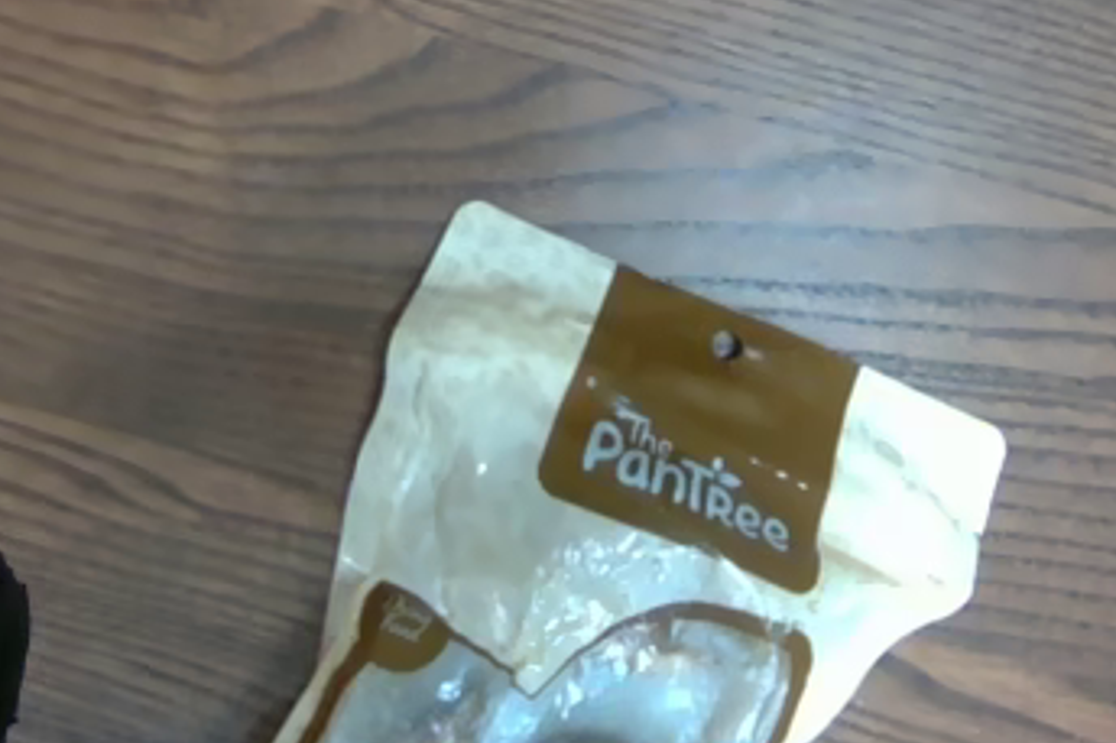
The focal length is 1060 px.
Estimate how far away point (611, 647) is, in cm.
25.7
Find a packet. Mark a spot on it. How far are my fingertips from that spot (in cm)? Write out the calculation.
Where the fingertips would meet: pixel (558, 611), depth ≈ 9.5 cm
Packet: pixel (663, 523), depth ≈ 26.6 cm
Ahead = object depth - fingertip depth = 26.6 - 9.5 = 17.1 cm
Right of the fingertips ≈ 2.5 cm
Down from the fingertips ≈ 3.8 cm
Total distance = √(ahead² + right² + down²) = √(17.1² + 2.5² + 3.8²) = 17.7 cm
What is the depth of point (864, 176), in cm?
28.6
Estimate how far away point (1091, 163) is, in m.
0.288
